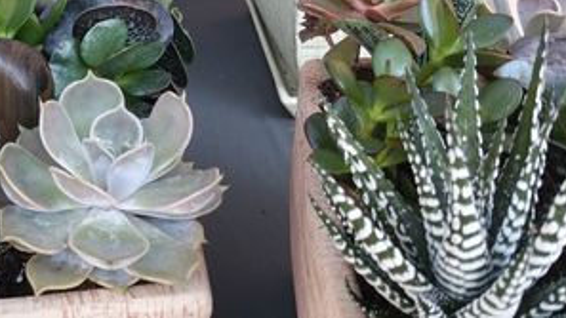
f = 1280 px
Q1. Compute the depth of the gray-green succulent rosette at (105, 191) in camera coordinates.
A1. 595 mm.

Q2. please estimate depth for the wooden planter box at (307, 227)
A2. 616 mm.

